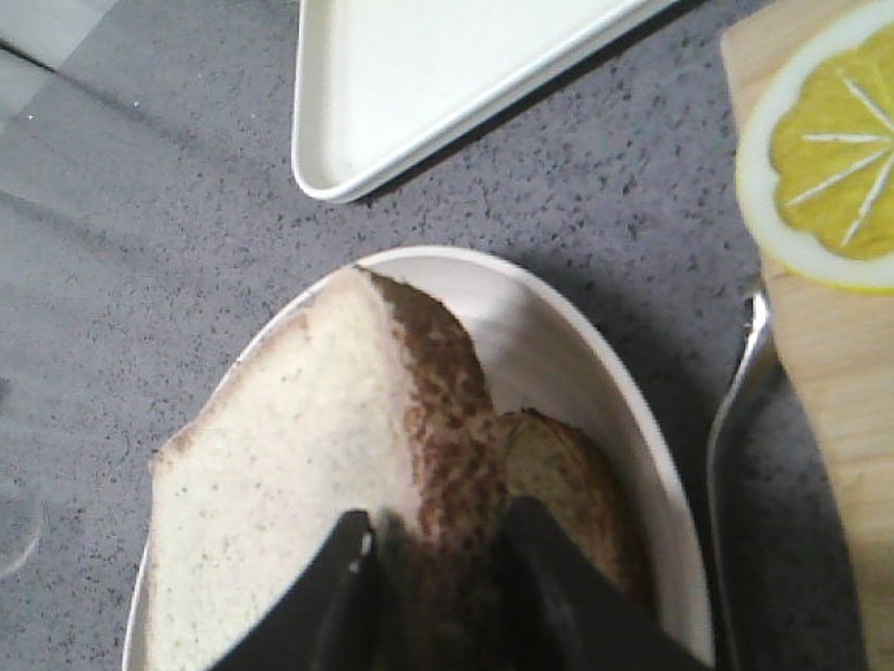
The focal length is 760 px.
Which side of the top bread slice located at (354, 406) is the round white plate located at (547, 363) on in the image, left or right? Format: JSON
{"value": "right"}
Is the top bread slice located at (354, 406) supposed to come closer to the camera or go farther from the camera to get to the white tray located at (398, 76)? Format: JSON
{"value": "farther"}
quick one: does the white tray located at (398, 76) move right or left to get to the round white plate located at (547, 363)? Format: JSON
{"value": "right"}
